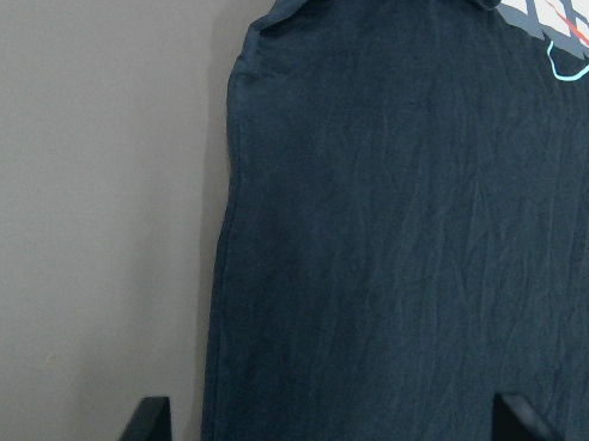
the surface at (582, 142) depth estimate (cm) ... 42
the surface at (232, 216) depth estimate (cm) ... 27
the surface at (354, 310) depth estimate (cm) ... 30
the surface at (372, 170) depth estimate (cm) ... 32
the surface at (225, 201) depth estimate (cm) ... 27
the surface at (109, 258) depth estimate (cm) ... 24
